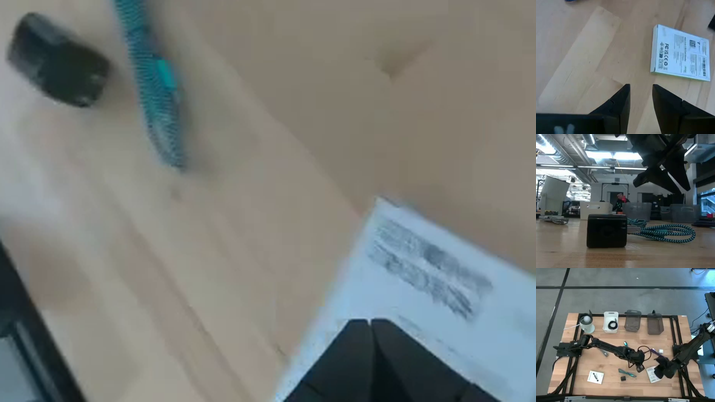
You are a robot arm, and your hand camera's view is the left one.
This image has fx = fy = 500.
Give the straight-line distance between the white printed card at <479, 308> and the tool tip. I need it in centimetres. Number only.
8.7
